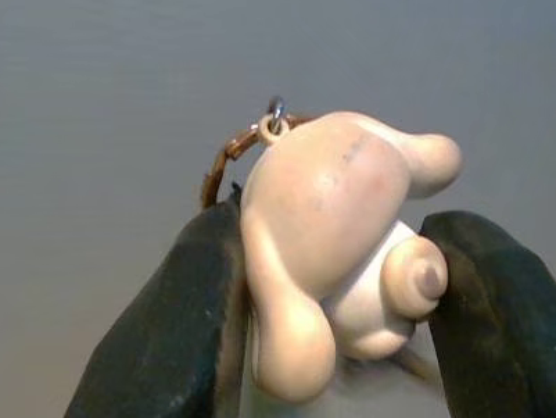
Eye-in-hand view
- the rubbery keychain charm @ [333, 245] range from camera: 3.2in
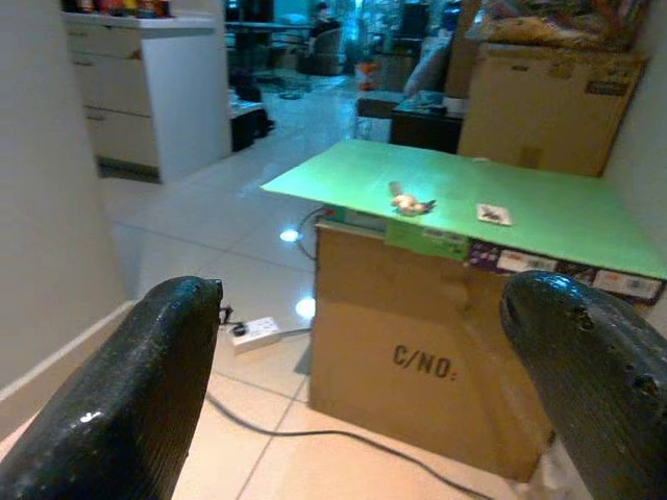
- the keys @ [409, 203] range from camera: 26.3in
